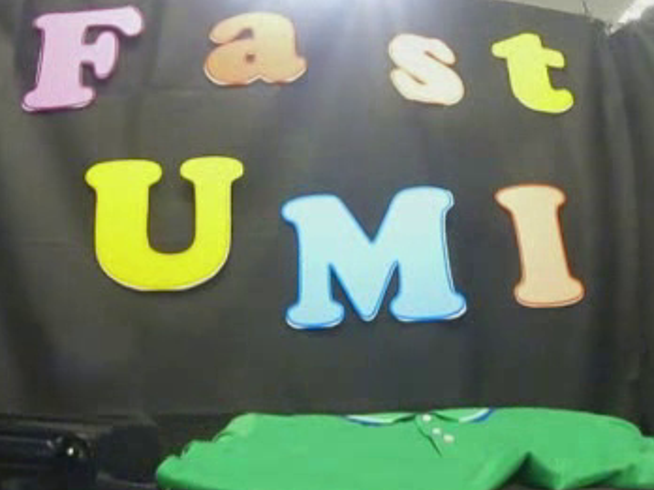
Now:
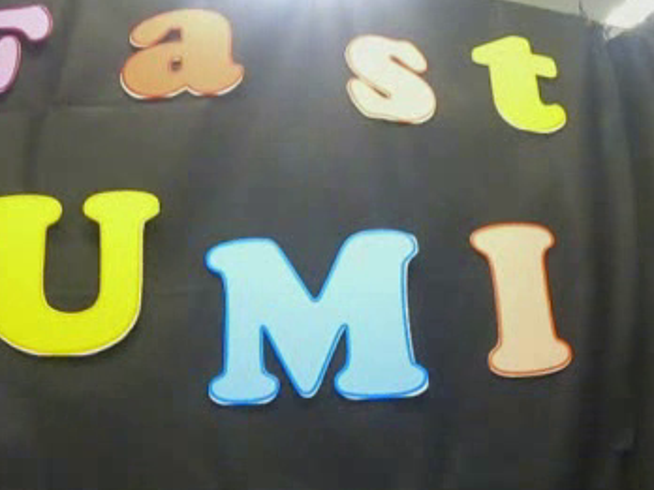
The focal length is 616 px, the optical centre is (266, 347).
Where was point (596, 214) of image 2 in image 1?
[602, 177]
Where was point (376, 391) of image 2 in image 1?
[424, 314]
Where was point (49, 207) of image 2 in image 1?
[151, 169]
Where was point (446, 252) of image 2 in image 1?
[477, 206]
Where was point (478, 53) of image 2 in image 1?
[497, 48]
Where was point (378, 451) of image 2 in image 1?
[427, 364]
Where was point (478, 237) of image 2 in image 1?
[502, 195]
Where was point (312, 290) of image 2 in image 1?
[369, 235]
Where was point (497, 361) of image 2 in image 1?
[521, 294]
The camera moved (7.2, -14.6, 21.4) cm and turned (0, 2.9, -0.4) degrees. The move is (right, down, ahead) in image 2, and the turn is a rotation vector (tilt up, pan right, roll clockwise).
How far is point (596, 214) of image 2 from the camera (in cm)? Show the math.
In image 1: (602, 177)
Lens distortion: too large to triangulate
Estimated depth ≈ 97.2 cm
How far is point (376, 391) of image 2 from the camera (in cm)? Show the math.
In image 1: (424, 314)
Lens distortion: too large to triangulate
Estimated depth ≈ 95.7 cm
